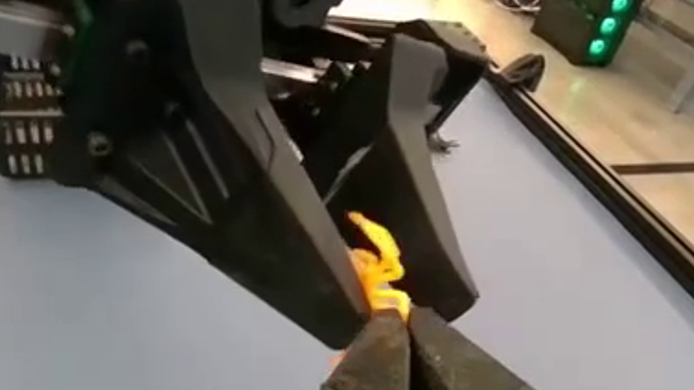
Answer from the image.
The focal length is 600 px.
With the spot at pixel (150, 275) set to zero depth, the spot at pixel (560, 188) sits at 17.7 cm.
Measured from the camera, the spot at pixel (630, 155) is 254.9 cm away.
The spot at pixel (185, 304) appears at a camera distance of 31.1 cm.
Of the spot at pixel (337, 256) and the spot at pixel (481, 160), the one nearer the lens is the spot at pixel (337, 256).
